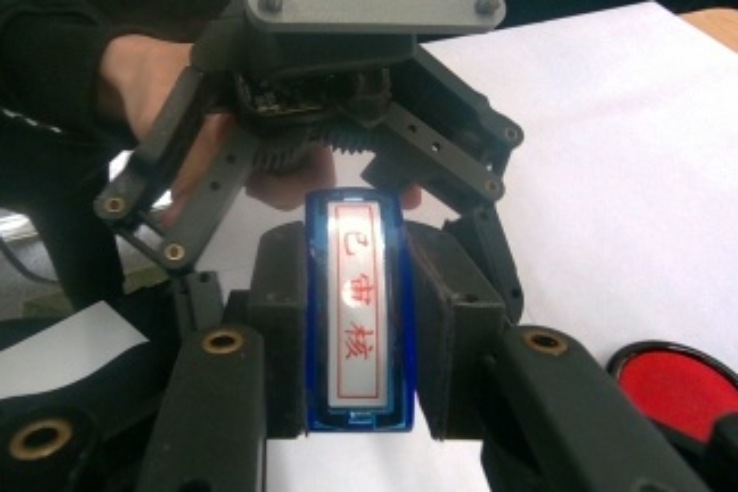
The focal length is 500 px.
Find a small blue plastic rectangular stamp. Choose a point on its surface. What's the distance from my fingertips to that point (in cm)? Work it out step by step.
Where the fingertips would meet: at (348, 265), depth ≈ 11.2 cm
Small blue plastic rectangular stamp: at (361, 292), depth ≈ 9.0 cm
Ahead = object depth − fingertip depth = 9.0 − 11.2 = -2.2 cm
Right of the fingertips ≈ 0.1 cm
Down from the fingertips ≈ 0.4 cm
Straight-line distance = √(ahead² + right² + down²) = √((-2.2)² + 0.1² + 0.4²) = 2.2 cm
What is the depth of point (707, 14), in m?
0.518
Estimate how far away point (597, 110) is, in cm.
40.9
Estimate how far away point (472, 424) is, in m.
0.079
